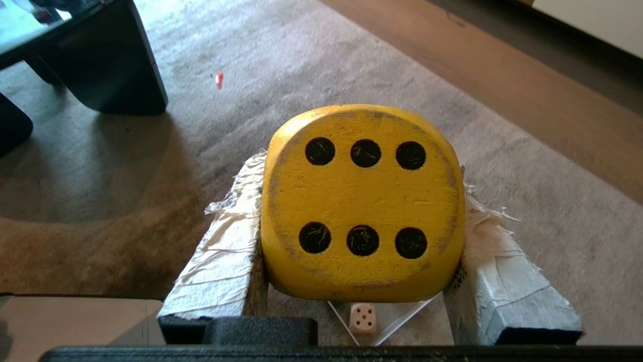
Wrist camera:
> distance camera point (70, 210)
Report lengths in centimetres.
78.8 cm
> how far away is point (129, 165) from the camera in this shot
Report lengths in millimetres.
852 mm
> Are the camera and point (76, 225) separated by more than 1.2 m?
No
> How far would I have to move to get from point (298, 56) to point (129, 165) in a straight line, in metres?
0.611 m
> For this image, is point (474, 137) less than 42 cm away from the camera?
No
